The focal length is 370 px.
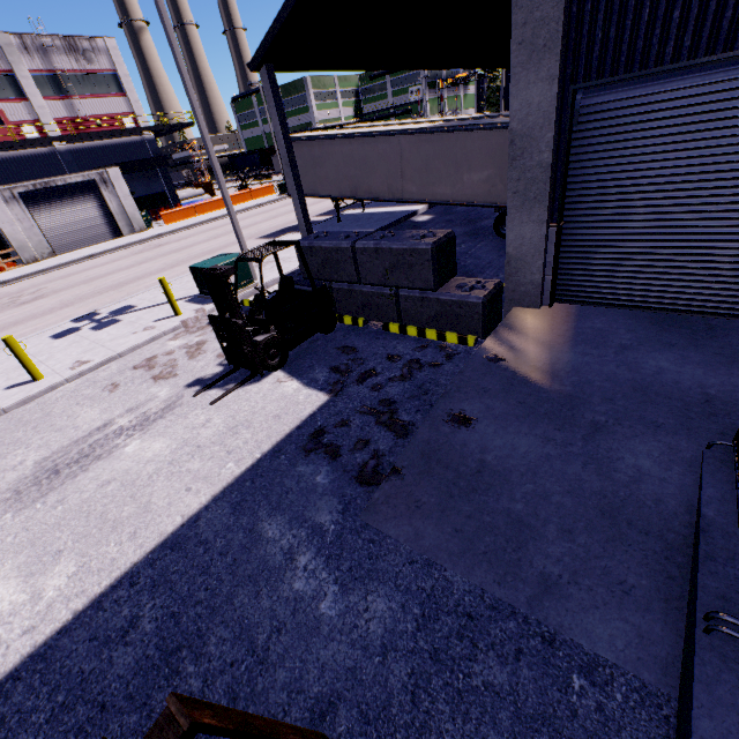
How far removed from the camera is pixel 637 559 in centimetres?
338

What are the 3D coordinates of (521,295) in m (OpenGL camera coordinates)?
(3.00, 1.47, -7.29)

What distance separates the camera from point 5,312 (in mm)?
16641

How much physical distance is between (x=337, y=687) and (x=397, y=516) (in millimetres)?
1645

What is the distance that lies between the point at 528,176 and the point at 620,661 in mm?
6448

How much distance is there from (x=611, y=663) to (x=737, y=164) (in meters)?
6.28

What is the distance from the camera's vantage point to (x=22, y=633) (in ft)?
12.8

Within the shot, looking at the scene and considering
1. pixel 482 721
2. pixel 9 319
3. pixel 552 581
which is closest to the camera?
pixel 482 721

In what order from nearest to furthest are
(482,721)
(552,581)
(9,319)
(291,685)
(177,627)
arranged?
(482,721)
(291,685)
(552,581)
(177,627)
(9,319)

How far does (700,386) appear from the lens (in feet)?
15.6

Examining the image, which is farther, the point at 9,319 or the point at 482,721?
the point at 9,319

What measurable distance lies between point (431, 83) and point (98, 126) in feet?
220

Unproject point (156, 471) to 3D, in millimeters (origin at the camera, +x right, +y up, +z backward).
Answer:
(-3288, -1577, -5703)

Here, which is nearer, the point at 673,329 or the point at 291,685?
the point at 291,685

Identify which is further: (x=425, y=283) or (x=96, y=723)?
(x=425, y=283)

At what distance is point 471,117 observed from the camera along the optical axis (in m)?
17.9

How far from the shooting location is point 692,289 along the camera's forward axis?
19.5 ft

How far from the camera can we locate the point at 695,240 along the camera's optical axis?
222 inches

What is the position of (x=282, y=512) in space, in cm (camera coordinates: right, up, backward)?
(-110, -180, -466)

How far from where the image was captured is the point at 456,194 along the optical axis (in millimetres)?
15336

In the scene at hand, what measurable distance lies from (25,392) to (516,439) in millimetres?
10590

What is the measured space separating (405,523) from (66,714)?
345cm

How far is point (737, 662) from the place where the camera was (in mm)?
2504
